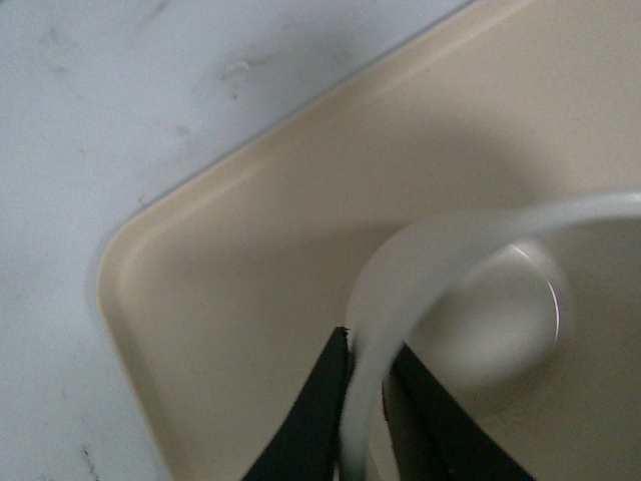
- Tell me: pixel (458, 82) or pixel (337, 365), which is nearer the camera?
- Pixel (337, 365).
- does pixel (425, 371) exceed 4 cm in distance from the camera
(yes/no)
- Yes.
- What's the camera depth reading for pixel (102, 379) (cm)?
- 17.9 cm.
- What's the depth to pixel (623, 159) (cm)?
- 16.1 cm.
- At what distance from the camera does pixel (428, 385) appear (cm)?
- 7.7 cm.
